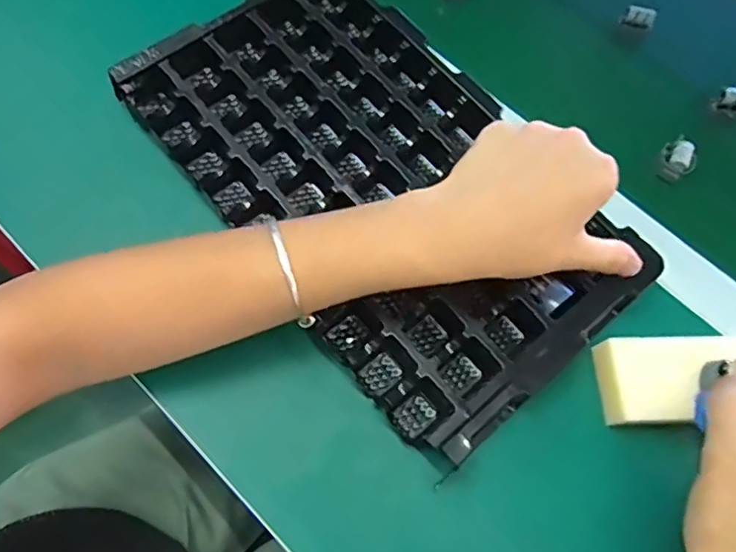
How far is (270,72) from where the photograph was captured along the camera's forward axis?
44.1 cm

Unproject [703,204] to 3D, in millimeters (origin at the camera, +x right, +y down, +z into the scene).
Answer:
(587, -127, 1052)

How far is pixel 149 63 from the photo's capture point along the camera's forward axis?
402mm

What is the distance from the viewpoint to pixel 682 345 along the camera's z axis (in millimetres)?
368

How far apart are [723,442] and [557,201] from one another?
0.482 feet

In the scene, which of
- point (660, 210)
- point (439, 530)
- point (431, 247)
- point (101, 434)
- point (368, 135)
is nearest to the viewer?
point (431, 247)

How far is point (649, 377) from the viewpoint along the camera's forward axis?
362mm

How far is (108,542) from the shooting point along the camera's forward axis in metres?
0.413

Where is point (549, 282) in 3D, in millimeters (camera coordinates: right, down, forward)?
(117, 4, 383)

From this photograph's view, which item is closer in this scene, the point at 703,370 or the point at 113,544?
the point at 703,370

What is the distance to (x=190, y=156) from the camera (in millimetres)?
406

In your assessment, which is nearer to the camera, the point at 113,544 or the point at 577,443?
the point at 577,443

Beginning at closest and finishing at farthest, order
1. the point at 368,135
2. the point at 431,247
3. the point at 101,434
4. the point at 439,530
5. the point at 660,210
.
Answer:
the point at 431,247 < the point at 439,530 < the point at 368,135 < the point at 101,434 < the point at 660,210

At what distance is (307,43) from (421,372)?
270 millimetres

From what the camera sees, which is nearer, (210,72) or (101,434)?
(210,72)

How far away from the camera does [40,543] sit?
39.8cm

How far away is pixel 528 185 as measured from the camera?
316 mm

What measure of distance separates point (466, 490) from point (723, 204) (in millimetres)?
906

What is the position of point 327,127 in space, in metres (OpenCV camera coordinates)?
(-0.031, -0.111, 0.427)

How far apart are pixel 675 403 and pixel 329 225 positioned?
0.232m

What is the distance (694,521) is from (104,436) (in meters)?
0.440

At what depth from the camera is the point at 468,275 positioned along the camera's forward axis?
317 millimetres

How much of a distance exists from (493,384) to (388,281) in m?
0.096
